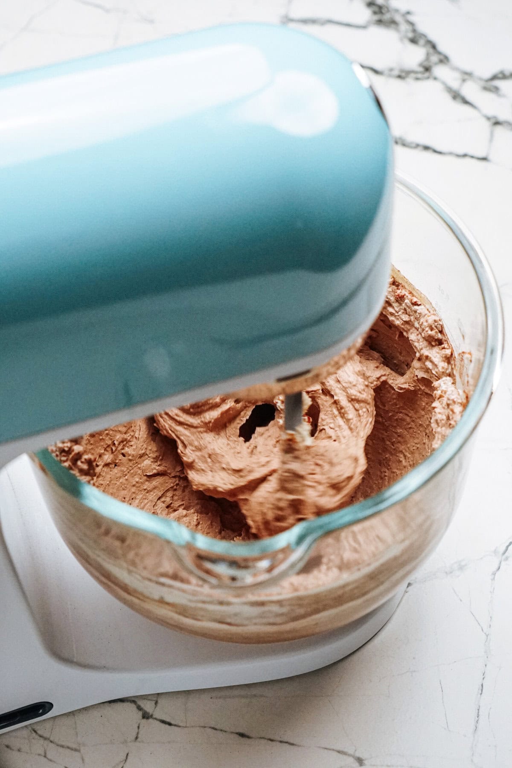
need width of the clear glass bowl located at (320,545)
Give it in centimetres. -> The clear glass bowl located at (320,545) has a width of 22.0 centimetres.
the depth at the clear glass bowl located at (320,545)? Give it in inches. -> The distance from the camera to the clear glass bowl located at (320,545) is 22.1 inches.
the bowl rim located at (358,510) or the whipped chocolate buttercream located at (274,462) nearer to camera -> Of the bowl rim located at (358,510) and the whipped chocolate buttercream located at (274,462), the one in front from the camera's view is the bowl rim.
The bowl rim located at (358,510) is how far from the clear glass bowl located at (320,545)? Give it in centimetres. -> From the clear glass bowl located at (320,545) to the bowl rim located at (358,510) it is 2.5 centimetres.
